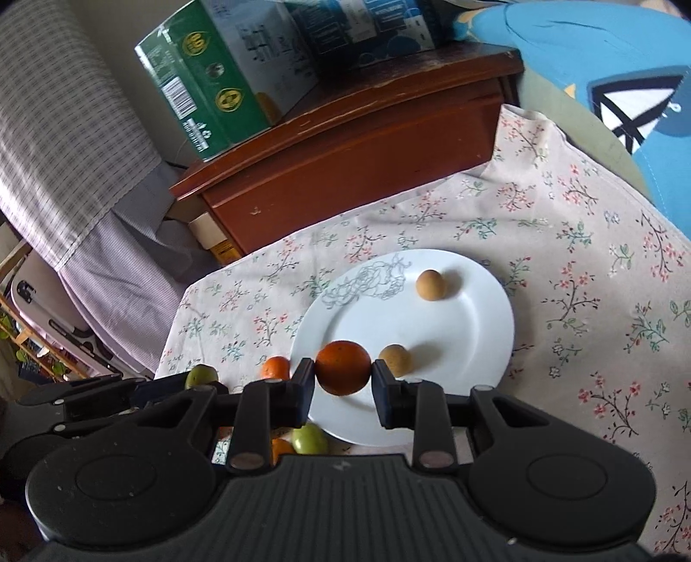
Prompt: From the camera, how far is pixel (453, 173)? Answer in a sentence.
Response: I'd estimate 15.5 in.

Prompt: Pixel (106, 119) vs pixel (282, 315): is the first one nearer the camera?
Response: no

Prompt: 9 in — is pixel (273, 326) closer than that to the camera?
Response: no

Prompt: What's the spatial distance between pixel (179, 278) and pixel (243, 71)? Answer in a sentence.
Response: My estimate is 18.3 in.

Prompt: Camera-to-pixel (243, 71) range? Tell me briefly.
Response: Somewhere near 11.5 in.

